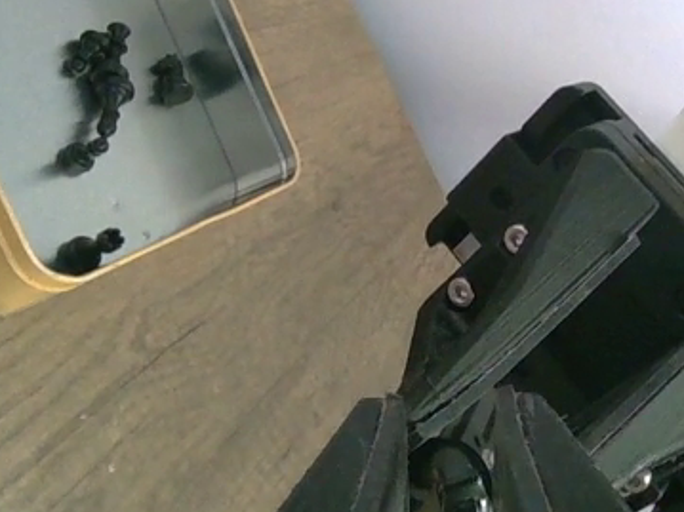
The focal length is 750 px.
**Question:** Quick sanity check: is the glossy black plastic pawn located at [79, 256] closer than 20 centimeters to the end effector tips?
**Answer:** no

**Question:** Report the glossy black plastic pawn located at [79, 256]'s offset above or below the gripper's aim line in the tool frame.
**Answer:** down 11.3 centimeters

